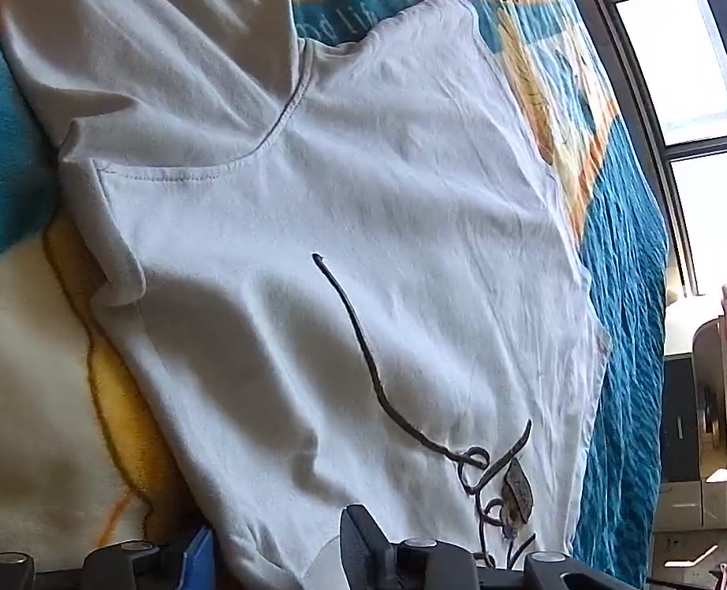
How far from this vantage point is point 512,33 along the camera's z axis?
2.082 feet

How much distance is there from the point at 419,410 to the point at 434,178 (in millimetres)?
144

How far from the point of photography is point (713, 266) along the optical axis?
207.7 centimetres

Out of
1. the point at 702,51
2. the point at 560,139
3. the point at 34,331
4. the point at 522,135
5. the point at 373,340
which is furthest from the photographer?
the point at 702,51

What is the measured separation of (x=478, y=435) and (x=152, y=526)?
0.24m

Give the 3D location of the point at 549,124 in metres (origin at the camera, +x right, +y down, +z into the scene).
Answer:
(0.227, -0.210, 0.664)

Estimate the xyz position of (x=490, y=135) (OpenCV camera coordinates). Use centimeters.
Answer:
(10.1, -12.8, 44.7)

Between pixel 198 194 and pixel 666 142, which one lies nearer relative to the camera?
pixel 198 194

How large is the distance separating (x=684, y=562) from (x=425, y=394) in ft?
7.44

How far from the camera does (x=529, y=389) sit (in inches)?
16.17

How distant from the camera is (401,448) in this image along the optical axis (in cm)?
25.8

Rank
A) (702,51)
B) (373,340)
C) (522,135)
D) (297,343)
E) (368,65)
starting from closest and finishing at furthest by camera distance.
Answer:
(297,343)
(373,340)
(368,65)
(522,135)
(702,51)

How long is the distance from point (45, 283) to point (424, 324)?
0.21m

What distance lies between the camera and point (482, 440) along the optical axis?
0.33m

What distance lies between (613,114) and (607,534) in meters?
1.05

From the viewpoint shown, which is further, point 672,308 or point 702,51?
point 672,308

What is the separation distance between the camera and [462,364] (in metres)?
0.33

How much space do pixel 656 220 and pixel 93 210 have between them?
1.52 meters

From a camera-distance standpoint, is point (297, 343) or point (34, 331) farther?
point (297, 343)

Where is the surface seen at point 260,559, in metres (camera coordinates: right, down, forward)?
(-0.024, 0.064, 0.131)

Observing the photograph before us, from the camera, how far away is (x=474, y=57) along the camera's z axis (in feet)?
1.58

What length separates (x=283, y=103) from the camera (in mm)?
238

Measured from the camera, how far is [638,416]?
0.78 meters
